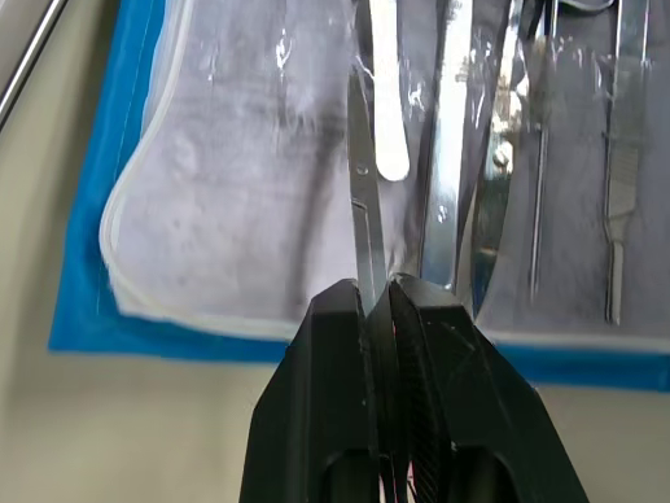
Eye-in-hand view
1. Find the depth of the spot at column 9, row 29. Round it. Don't use digits.
Fourteen centimetres.
2. nearer the camera? the spot at column 411, row 357 or the spot at column 79, row 141
The spot at column 411, row 357.
3. The spot at column 565, row 283 or the spot at column 125, row 355: which one is nearer the camera?
The spot at column 125, row 355.
4. what is distance of the spot at column 22, row 148 to the camera
Round it. Don't use digits.
Thirteen centimetres.
5. Depth estimate for the spot at column 152, row 106, please. Round it. Don't use digits.
Fourteen centimetres.
6. In the actual world, the spot at column 79, row 141 is how far from the spot at column 565, row 283? Round it. Don't use digits.
Fifteen centimetres.
